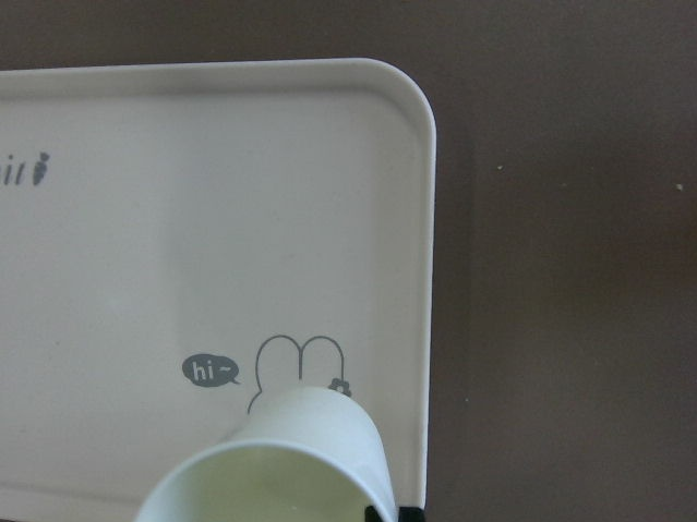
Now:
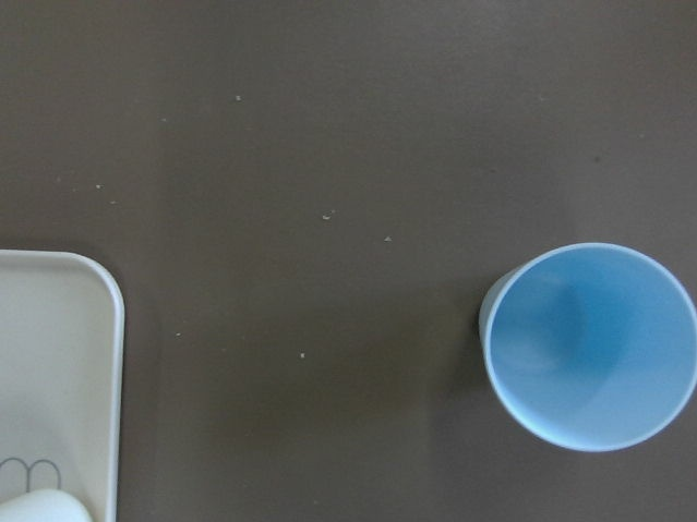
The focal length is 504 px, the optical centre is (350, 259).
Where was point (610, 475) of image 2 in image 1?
out of view
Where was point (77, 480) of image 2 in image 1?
[367, 360]
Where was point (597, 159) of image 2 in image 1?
out of view
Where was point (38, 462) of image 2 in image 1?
[313, 340]
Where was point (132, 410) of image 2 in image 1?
[437, 269]
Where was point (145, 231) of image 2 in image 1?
[450, 36]
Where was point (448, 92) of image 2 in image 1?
out of view
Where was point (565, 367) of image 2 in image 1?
out of view
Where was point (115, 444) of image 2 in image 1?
[418, 312]
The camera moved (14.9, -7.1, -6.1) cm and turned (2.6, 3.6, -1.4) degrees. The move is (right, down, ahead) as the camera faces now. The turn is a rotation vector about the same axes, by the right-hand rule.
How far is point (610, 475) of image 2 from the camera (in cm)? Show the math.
Same point in image 1: out of view, so can't triangulate
Estimated depth ≈ 26.2 cm
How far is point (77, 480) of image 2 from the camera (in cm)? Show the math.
Same point in image 1: (367, 360)
Lens distortion: small
Without the rotation = (367, 360) rotated by (-2.6, -3.6, 1.4) degrees = (333, 384)
Parallax in x = 333 − 77 = 256 px
Pixels from centre = 333 − 350 = -17 px
Depth = (focal length × move right − pixels from centre × move ahead) / parallax = (504 × 14.9 − (-17) × (-6.1)) / 256 = (7509.6 − 103.7) / 256 = 7405.9 / 256 = 28.9 cm
